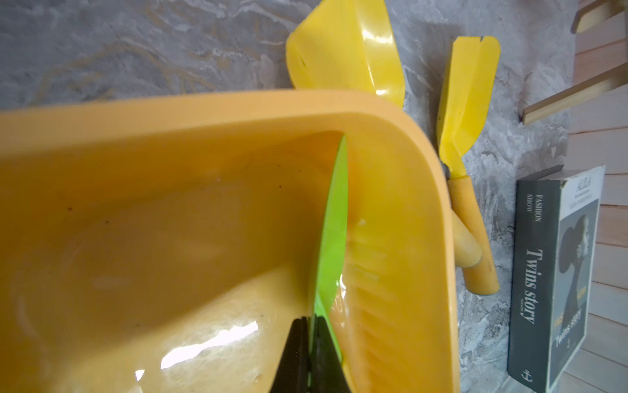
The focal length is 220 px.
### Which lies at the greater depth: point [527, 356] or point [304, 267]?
That would be point [527, 356].

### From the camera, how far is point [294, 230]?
It's roughly 12 centimetres from the lens.

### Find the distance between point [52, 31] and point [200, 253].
I get 9 centimetres.

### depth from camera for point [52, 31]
7 centimetres or so.

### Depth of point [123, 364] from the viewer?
I'd estimate 9 centimetres.

